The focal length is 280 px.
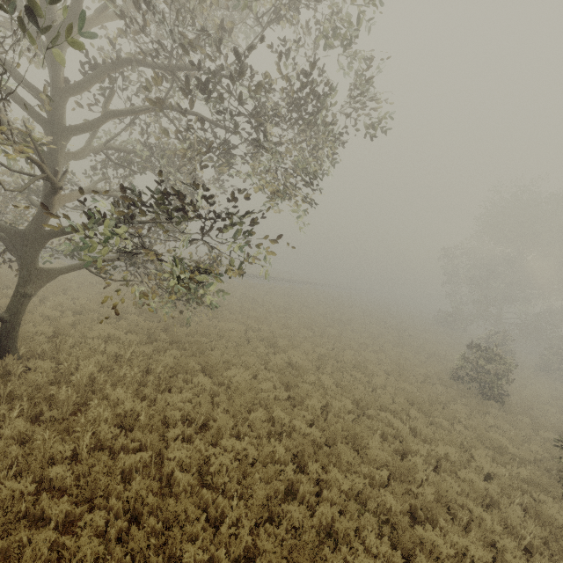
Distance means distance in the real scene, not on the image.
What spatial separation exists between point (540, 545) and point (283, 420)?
641 cm

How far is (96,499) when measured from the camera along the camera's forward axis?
4664mm

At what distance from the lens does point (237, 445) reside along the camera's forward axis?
648cm

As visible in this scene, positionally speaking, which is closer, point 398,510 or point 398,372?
point 398,510

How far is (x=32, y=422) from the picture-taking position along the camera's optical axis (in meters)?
6.25

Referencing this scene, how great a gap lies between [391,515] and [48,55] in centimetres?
1314

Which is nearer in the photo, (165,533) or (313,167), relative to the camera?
(165,533)

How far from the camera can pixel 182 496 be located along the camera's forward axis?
5301mm

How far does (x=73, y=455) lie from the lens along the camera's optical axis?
5742mm

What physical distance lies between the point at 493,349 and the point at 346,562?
1392 centimetres

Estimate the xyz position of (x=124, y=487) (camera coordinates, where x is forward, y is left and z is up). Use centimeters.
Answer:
(499, 278, -366)

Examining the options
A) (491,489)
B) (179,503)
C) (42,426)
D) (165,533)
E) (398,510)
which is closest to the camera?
(165,533)

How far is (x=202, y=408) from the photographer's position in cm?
748

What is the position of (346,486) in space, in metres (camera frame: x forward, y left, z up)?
(6.10, -1.40, -4.45)

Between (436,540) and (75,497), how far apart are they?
21.7 feet

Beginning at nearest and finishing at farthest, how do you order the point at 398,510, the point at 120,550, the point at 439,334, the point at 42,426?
the point at 120,550
the point at 42,426
the point at 398,510
the point at 439,334

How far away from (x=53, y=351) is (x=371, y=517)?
956cm

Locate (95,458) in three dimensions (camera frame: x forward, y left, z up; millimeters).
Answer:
(5383, 3558, -3389)

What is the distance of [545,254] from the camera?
32656mm

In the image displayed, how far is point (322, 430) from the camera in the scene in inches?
339

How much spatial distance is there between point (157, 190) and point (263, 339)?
11140mm
